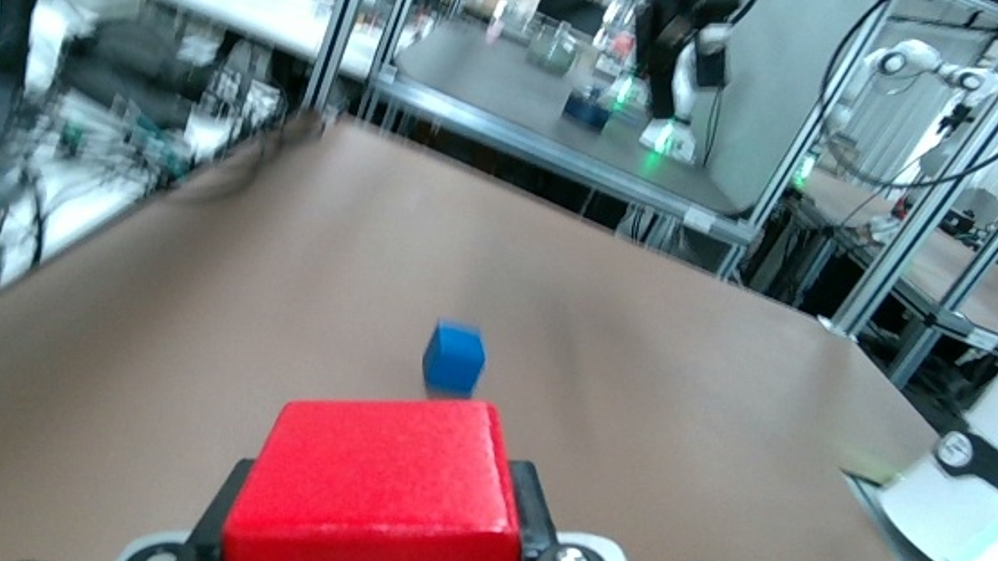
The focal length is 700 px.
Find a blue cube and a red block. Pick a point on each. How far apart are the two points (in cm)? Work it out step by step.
Blue cube: pixel (455, 352), depth: about 69.3 cm
Red block: pixel (372, 533), depth: about 11.3 cm
Offset in the image plane: about 7.8 cm
Depth offset = 69.3 - 11.3 = 58.0 cm
Straight-line distance = sqrt(offset in the image plane^2 + depth offset^2) = sqrt(7.8^2 + 58.0^2) = 58.5 cm
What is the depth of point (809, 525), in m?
0.741
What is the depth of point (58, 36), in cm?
116.7
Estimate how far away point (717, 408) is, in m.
0.909
